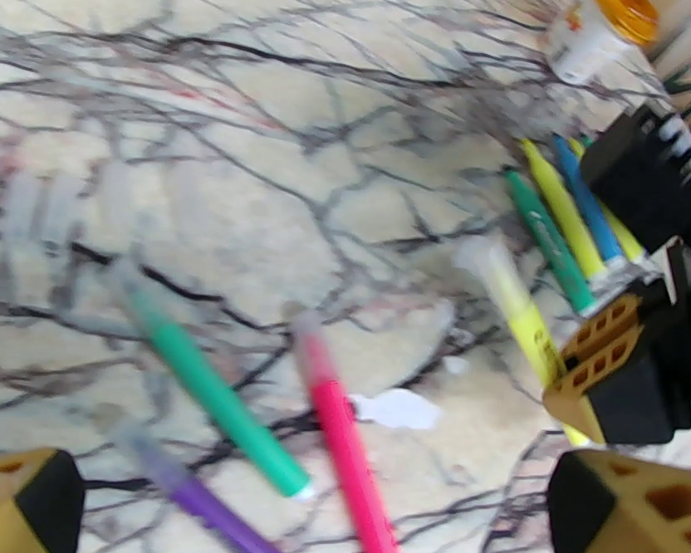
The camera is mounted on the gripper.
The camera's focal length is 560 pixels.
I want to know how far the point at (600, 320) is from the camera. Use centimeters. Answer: 25.7 centimeters.
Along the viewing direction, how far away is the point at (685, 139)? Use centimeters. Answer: 17.2 centimeters.
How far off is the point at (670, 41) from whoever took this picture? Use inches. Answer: 26.3 inches.
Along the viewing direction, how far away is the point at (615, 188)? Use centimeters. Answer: 18.2 centimeters.
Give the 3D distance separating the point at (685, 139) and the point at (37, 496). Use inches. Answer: 8.6 inches.
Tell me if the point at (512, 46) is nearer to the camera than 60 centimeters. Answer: Yes.
